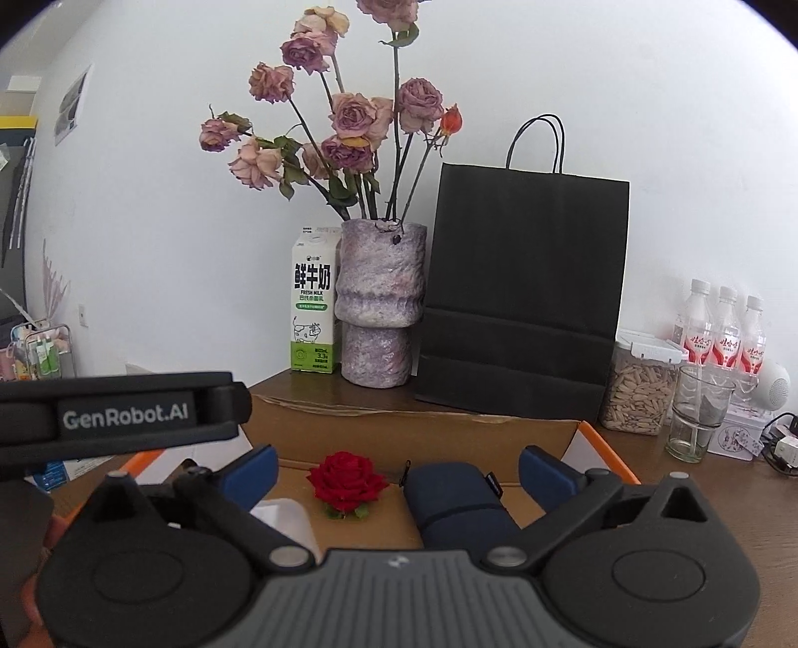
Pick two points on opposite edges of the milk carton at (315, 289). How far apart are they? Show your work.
Actual span ≈ 23.1 cm
Opposite edges: (314, 371), (317, 227)
Span in the image = sqrt((317 - 314)^2 + (371 - 227)^2) = 144 px
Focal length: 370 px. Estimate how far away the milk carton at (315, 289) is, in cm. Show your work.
Depth = focal length * actual span / span in the image = 370 * 23.1 / 144 = 59.4 cm
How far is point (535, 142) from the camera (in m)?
0.462
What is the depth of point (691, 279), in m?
0.437
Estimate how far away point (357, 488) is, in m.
0.273
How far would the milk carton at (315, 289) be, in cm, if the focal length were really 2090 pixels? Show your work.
Depth = focal length * actual span / span in the image = 2090 * 23.1 / 144 = 335.3 cm
